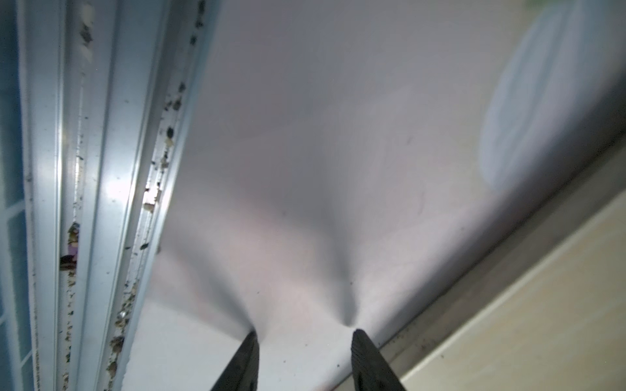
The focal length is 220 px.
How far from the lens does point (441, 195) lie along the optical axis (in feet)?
0.230

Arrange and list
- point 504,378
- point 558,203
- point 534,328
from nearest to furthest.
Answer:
point 558,203 → point 534,328 → point 504,378

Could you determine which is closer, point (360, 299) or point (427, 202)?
point (427, 202)

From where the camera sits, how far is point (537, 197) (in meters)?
0.072

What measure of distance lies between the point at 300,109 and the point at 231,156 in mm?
23

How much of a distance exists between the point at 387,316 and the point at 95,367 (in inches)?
5.81

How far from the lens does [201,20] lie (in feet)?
0.166

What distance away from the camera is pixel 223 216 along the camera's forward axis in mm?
70

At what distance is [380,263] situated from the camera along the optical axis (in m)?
0.084

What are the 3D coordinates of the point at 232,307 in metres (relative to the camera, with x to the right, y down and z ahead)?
(-0.030, 0.037, 0.089)

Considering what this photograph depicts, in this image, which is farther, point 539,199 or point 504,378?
point 504,378

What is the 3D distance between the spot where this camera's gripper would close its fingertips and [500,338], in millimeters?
89

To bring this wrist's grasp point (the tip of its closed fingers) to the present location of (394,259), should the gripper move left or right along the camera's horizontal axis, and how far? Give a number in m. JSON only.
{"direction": "right", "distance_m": 0.034}

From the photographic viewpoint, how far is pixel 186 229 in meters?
0.073

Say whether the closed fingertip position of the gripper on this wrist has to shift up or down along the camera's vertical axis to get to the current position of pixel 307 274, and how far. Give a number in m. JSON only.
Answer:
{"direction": "up", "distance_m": 0.027}

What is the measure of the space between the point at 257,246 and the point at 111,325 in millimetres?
83

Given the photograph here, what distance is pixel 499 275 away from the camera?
81 millimetres

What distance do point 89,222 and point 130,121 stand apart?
0.141 feet

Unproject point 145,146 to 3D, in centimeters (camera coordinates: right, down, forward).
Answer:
(-4.8, -1.8, 6.6)

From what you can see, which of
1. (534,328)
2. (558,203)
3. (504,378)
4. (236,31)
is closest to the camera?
(236,31)

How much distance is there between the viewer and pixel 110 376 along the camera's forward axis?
0.113m

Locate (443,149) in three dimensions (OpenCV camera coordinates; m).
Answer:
(0.040, -0.016, 0.063)

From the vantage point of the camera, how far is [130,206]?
7.5cm

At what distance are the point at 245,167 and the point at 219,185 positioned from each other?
0.033ft

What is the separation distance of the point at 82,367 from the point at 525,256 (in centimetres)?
20.2

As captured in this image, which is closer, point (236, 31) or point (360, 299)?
point (236, 31)

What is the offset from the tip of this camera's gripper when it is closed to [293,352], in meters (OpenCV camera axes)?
(-0.006, 0.017, 0.015)
